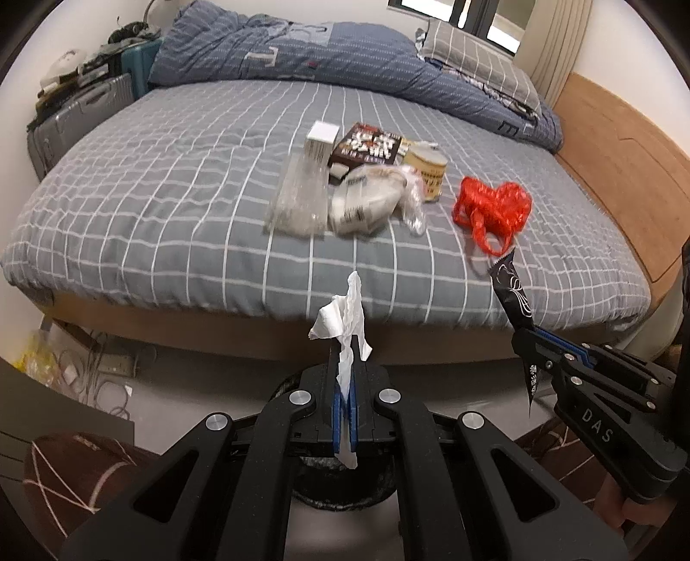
What's the distance to the brown snack box located at (x=371, y=144) from the camera position, in inches? A rough figure will do.
=> Approximately 15 inches
The grey checked bed located at (x=172, y=207) and the point at (x=469, y=184): which is further from the camera?
=> The point at (x=469, y=184)
From this vantage point, how far off is the point at (x=528, y=146), in inches? A rough figure will do.
=> Approximately 38 inches
which one closer to camera, the crumpled white tissue located at (x=345, y=315) or the white box located at (x=321, y=138)?
=> The crumpled white tissue
